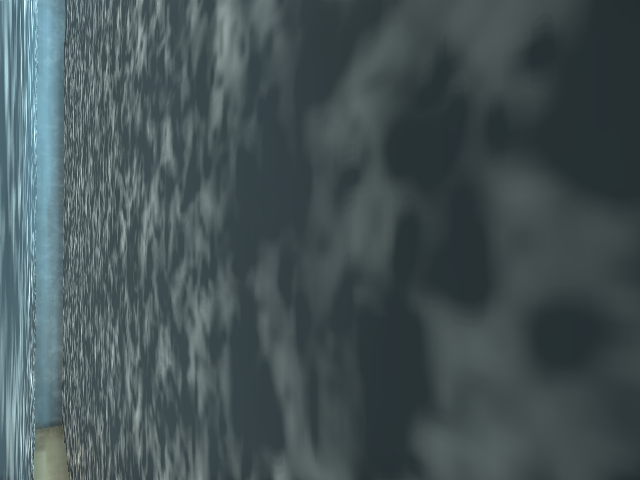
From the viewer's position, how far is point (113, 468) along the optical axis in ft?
2.614

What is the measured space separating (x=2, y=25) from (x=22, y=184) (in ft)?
0.665

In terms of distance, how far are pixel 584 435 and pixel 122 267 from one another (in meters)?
0.712

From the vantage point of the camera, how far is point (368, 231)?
185 millimetres

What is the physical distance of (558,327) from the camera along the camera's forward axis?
11.7 cm

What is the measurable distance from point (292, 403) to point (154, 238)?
1.125 feet

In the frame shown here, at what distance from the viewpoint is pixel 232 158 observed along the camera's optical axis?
1.037 ft

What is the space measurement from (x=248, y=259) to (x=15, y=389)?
0.133 meters

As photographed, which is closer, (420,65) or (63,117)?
(420,65)

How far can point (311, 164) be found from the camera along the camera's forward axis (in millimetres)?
224

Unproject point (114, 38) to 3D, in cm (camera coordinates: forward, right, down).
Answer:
(81.9, -35.1, -34.4)

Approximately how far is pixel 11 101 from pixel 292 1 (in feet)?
0.452

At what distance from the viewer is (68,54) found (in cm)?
212.3

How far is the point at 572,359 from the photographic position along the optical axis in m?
0.114

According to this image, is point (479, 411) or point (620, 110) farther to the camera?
point (479, 411)

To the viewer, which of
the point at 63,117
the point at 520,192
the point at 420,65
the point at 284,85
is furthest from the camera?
the point at 63,117

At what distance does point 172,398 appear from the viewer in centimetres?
45.2

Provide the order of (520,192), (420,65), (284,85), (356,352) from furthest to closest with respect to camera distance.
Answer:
(284,85) > (356,352) > (420,65) > (520,192)

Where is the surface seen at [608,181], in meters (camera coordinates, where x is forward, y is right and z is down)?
(0.107, 0.065, -0.013)

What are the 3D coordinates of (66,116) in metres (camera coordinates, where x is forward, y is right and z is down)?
(2.245, -1.187, -0.578)

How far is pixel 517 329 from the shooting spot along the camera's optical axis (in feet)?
0.418

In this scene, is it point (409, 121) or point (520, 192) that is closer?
point (520, 192)

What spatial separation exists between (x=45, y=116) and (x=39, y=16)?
505mm
